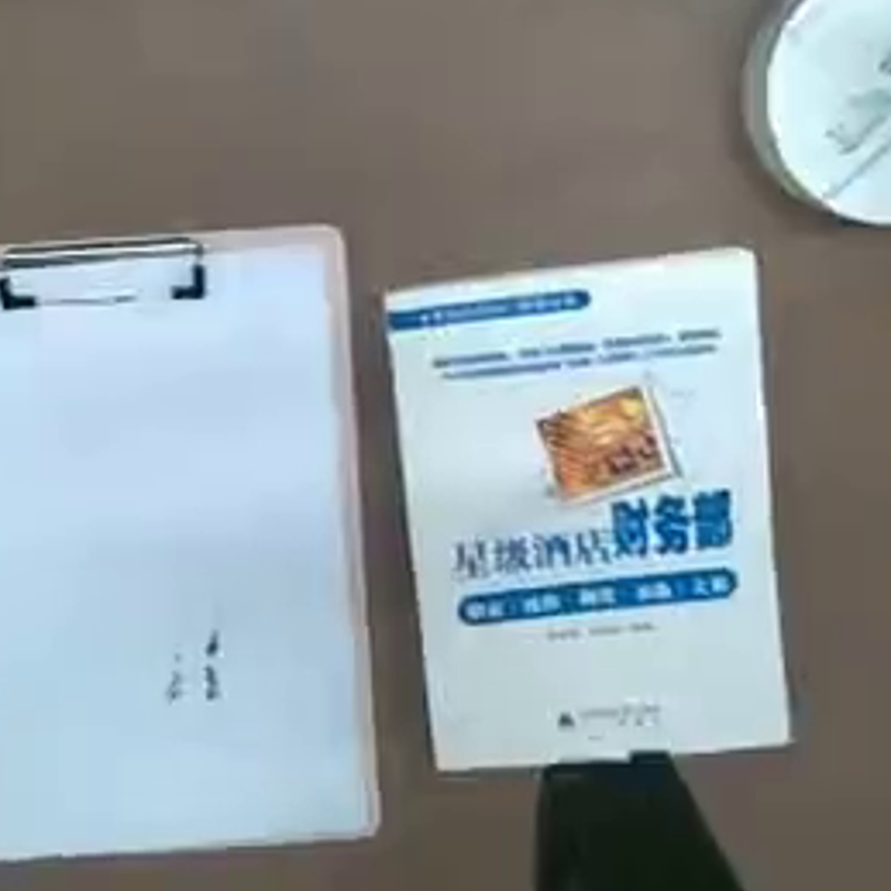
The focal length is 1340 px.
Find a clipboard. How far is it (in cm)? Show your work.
Location: (118, 455)
Endpoints: (98, 244), (137, 851)
Span in the image = sqrt((137 - 98)**2 + (851 - 244)**2) = 608 px
Real span ~ 30.8 cm
Distance = focal length * real span / span in the image = 1340 * 30.8 / 608 = 67.9 cm
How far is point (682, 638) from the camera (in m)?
0.64
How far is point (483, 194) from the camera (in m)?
0.61
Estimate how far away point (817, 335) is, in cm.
62.4
